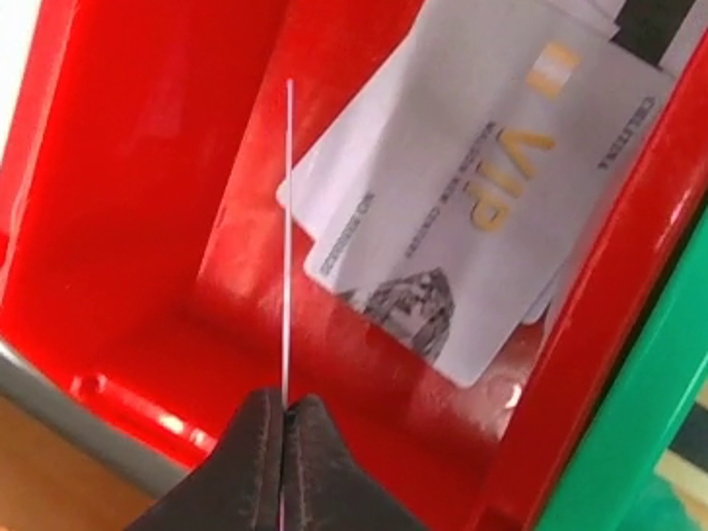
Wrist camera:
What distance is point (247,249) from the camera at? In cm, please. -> The depth is 23.0 cm.
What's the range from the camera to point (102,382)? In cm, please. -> Around 20.4 cm.
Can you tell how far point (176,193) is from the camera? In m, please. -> Maybe 0.208 m.
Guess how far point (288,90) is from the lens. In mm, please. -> It's 217 mm away.
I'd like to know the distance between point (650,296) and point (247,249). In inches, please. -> About 5.0 in, straight-line.
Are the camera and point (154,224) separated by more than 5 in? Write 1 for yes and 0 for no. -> 1
